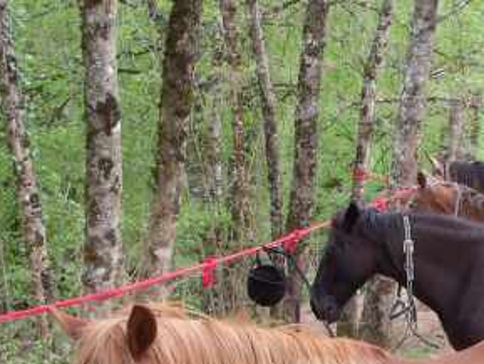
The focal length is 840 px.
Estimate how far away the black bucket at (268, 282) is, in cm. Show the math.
Endpoints: (266, 263), (266, 306)
True span ≈ 31.9 cm
Apparent span = 306 - 263 = 43 px
Depth = focal length * true span / apparent span = 840 * 31.9 / 43 = 623.2 cm
